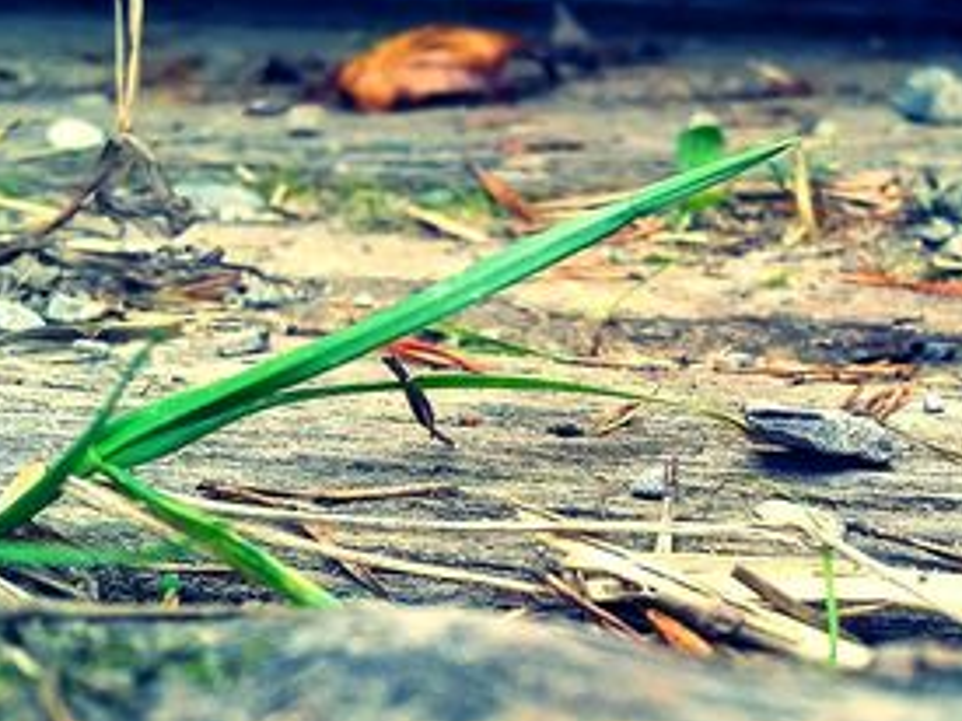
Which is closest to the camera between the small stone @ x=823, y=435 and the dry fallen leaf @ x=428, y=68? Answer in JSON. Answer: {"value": "small stone"}
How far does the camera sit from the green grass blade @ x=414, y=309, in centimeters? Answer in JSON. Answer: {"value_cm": 25.1}
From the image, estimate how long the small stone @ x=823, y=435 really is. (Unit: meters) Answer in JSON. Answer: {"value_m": 0.017}
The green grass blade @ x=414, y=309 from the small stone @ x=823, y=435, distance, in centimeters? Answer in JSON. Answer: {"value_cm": 6.8}
